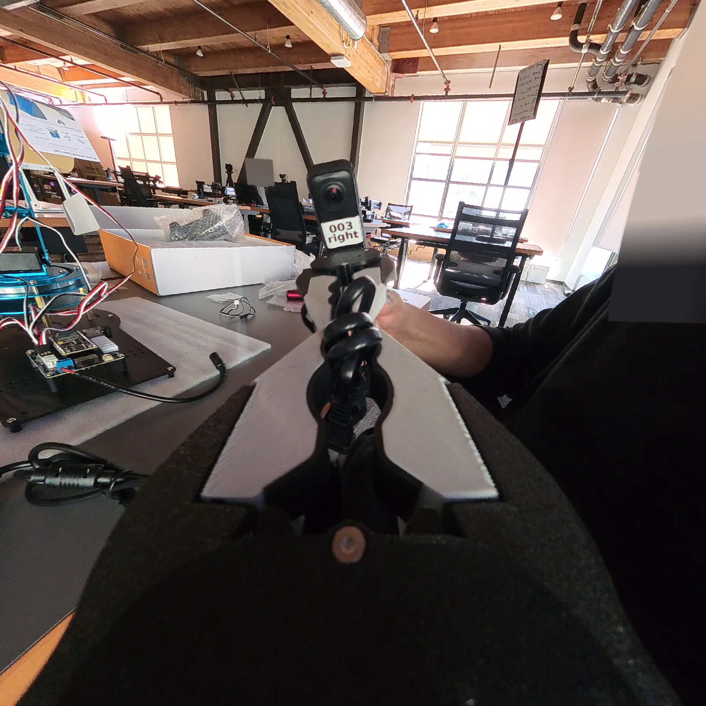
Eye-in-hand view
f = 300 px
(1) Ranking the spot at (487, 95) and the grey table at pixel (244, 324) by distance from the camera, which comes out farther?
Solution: the spot at (487, 95)
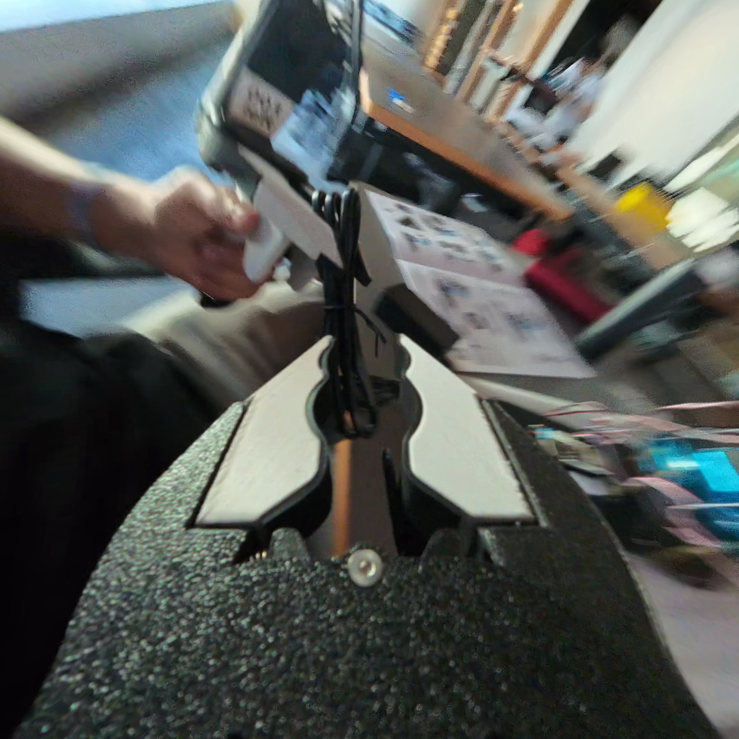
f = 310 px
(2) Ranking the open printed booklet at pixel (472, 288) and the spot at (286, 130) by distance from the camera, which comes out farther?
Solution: the spot at (286, 130)
